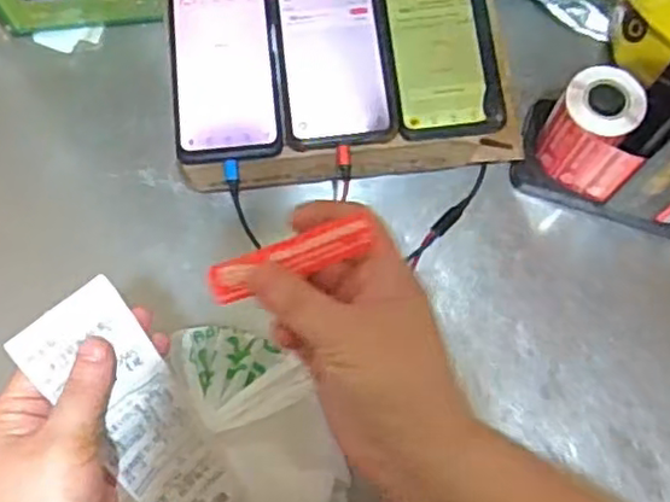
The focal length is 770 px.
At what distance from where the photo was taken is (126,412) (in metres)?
0.38

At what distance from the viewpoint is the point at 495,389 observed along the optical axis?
571mm

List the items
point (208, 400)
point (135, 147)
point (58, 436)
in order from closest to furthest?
point (58, 436) < point (208, 400) < point (135, 147)

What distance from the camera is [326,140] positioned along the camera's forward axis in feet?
1.75

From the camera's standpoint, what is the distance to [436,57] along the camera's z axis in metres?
0.55

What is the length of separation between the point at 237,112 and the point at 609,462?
14.21 inches

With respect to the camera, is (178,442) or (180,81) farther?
(180,81)

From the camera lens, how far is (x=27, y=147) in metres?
0.64

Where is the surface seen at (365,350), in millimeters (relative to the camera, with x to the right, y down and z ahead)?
(12, 42, 324)

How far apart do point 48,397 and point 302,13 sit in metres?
0.34

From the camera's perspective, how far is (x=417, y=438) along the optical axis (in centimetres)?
32.3

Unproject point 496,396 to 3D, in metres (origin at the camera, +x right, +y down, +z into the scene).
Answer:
(0.116, 0.106, 0.569)

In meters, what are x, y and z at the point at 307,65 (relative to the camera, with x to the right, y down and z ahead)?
(-0.021, -0.132, 0.546)

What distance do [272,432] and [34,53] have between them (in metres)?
0.40

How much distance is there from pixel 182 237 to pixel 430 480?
0.36m

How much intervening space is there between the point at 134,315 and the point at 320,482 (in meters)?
0.19

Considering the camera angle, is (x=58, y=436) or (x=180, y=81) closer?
(x=58, y=436)

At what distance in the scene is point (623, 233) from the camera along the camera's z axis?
602mm

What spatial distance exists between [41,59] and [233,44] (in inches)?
8.09

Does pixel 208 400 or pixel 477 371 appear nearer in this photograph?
pixel 208 400

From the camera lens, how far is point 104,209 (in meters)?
0.63

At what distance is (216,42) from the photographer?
1.804ft

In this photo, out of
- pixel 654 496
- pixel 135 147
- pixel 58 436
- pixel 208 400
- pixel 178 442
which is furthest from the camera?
pixel 135 147
